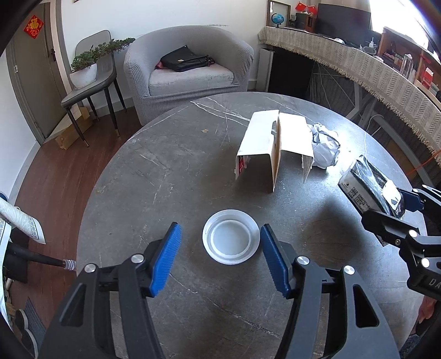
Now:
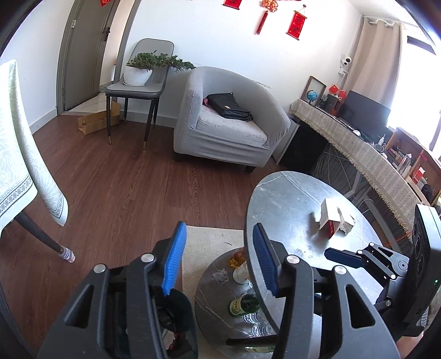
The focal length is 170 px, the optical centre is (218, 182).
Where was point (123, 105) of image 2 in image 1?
[89, 105]
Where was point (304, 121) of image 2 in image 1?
[277, 46]
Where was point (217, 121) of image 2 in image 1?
[169, 79]
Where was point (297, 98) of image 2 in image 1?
[262, 26]
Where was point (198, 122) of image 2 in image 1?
[150, 88]
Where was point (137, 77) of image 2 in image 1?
[84, 77]
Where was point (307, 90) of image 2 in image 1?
[270, 15]
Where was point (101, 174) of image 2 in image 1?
[84, 178]
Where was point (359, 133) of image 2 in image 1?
[342, 41]
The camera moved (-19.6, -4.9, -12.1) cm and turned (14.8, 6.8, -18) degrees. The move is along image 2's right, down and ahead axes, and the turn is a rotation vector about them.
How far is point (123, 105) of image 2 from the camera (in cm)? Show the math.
In image 1: (89, 105)
Lens distortion: too large to triangulate
Depth by eye ≈ 127.4 cm
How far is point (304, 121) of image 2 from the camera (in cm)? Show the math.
In image 1: (277, 46)
Lens distortion: too large to triangulate
Depth by eye ≈ 136.6 cm
